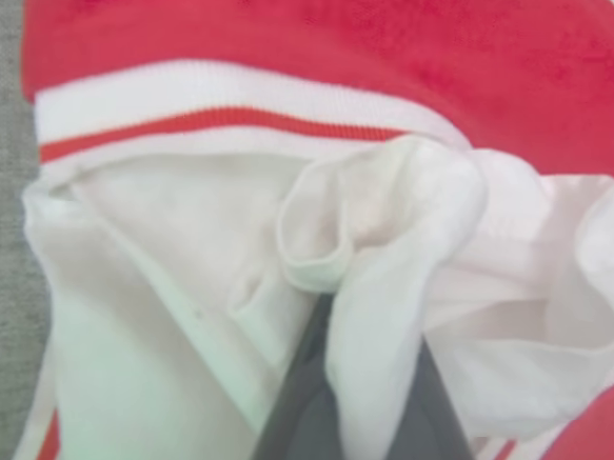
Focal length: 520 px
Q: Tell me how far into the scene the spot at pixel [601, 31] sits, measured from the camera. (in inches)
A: Roughly 5.4 in from the viewpoint.
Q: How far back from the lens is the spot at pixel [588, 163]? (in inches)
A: About 5.6 in from the camera.
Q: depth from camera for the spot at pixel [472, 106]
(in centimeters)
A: About 13.3 cm from the camera.
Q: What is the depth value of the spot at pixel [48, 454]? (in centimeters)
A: About 11.6 cm from the camera.
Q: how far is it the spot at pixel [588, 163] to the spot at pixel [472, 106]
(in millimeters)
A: About 41 mm.
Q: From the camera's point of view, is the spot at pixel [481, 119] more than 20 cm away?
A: nope
